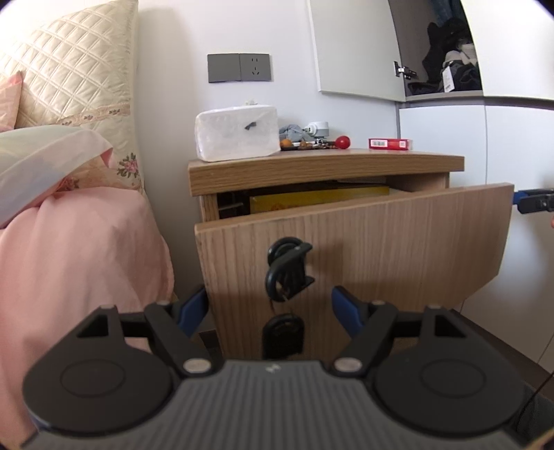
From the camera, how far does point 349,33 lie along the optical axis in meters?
0.63

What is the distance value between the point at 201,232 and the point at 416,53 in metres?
1.08

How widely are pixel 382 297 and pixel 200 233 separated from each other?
13.3 cm

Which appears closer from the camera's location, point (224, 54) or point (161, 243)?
point (161, 243)

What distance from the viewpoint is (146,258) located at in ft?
1.07

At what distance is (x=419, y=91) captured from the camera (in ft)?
2.30

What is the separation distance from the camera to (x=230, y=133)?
0.849 ft

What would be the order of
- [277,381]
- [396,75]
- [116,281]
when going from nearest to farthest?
[277,381]
[116,281]
[396,75]

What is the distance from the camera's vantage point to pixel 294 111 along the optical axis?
0.68 metres

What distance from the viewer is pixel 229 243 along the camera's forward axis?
128 mm

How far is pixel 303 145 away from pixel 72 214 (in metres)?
0.46

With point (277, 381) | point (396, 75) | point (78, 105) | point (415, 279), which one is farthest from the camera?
point (396, 75)

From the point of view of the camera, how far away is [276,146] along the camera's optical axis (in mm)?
278

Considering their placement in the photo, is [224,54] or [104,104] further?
[224,54]

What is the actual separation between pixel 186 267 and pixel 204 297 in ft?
2.00

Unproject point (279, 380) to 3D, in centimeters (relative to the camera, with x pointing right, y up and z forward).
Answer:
(0.1, -3.6, 5.3)

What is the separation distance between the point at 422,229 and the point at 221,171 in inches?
6.77

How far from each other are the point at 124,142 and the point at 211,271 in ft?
1.57

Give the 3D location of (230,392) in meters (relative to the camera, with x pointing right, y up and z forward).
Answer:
(-0.010, -0.036, 0.048)

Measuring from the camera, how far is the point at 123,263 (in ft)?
0.79

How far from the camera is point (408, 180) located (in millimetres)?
359

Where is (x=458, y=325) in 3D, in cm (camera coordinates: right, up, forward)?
(6.6, -3.4, 7.0)

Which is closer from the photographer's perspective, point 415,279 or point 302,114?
point 415,279
